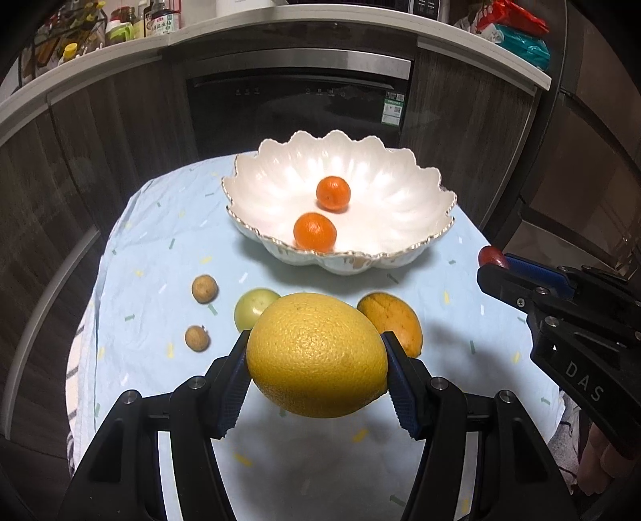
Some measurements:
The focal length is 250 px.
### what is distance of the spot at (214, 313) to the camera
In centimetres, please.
22.3

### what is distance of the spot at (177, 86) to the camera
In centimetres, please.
45.7

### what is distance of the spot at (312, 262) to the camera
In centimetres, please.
21.8

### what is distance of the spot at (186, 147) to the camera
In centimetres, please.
61.5

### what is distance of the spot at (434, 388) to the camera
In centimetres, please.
6.9

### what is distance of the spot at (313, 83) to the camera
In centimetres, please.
44.2

